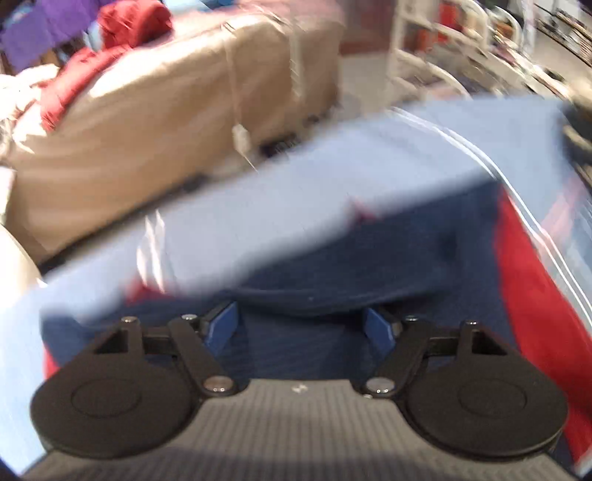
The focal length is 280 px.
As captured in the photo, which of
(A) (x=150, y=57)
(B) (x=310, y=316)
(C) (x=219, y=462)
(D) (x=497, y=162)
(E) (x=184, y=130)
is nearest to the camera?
(C) (x=219, y=462)

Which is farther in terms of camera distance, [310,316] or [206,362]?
[310,316]

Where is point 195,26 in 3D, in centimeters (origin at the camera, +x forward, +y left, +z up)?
(58.3, 31.2, 62.2)

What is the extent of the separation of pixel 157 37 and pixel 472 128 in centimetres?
85.6

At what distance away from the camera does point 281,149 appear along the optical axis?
1.148 metres

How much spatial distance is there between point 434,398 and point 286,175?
8.30 inches

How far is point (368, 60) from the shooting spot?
1.807m

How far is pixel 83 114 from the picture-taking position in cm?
51.3

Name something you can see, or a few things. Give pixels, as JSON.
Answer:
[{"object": "garment", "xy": [370, 259]}, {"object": "white rack", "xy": [443, 48]}]

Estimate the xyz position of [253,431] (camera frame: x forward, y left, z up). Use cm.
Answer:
(4.7, 1.0, -4.0)

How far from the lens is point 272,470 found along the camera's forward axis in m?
0.037

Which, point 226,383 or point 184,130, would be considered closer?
point 226,383

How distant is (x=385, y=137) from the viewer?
26.0cm

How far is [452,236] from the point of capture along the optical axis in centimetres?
16.3

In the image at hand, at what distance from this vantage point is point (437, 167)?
0.756 feet

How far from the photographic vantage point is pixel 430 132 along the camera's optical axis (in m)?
0.262

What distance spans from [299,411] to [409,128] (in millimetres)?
293

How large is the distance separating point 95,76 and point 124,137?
0.717 ft
